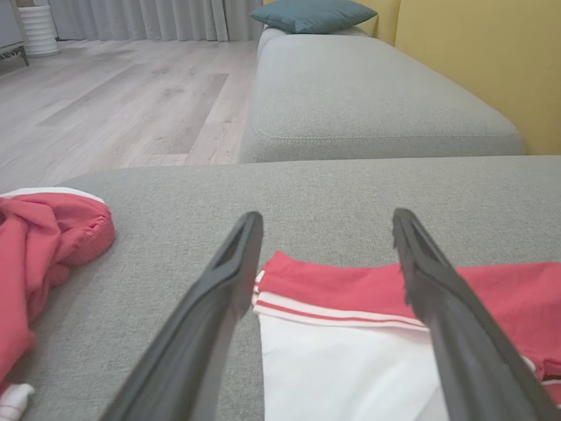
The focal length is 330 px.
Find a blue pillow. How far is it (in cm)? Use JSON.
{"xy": [318, 13], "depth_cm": 153.3}
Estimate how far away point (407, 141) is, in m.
0.606
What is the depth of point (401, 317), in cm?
20.4
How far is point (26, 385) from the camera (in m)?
0.172
